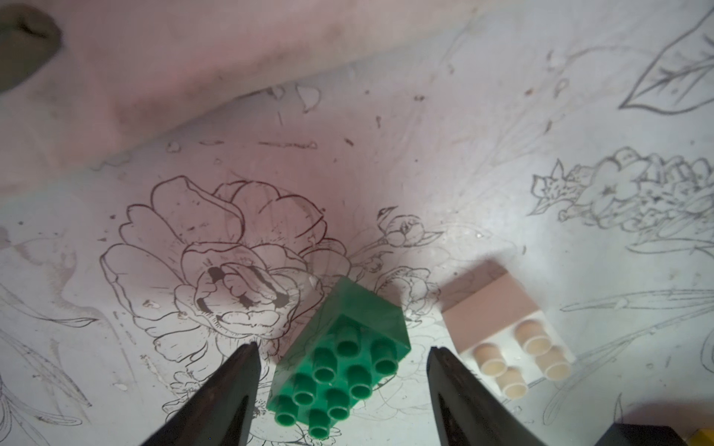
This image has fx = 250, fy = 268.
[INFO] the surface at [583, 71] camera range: 72 millimeters
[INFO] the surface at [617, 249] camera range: 95 millimeters
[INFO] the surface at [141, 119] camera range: 74 millimeters
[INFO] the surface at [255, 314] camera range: 112 millimeters
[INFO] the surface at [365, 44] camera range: 66 millimeters
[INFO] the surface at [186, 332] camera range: 118 millimeters
